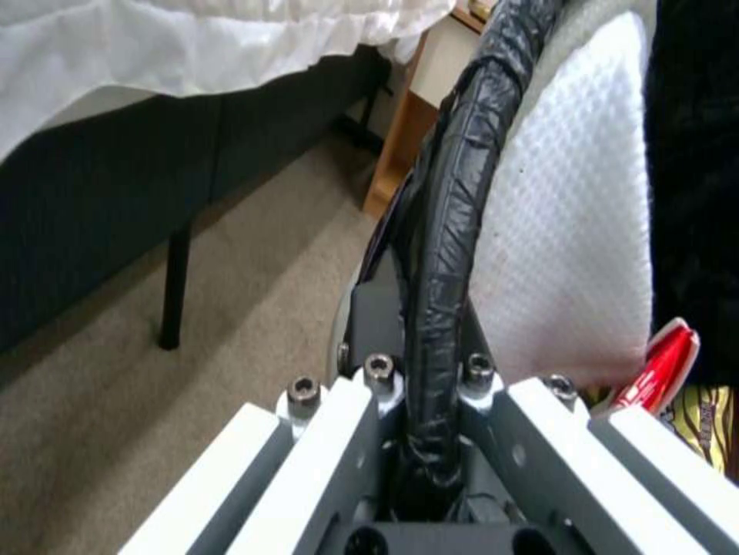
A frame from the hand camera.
The yellow-and-dark patterned wrapper seen at (704, 419) — depth? Measure in cm.
Looks like 18.3 cm.

depth from camera for the spot at (288, 275)
Measure in cm.
Somewhere near 73.0 cm.

Estimate depth: the spot at (275, 286). Measure in cm.
69.5 cm.

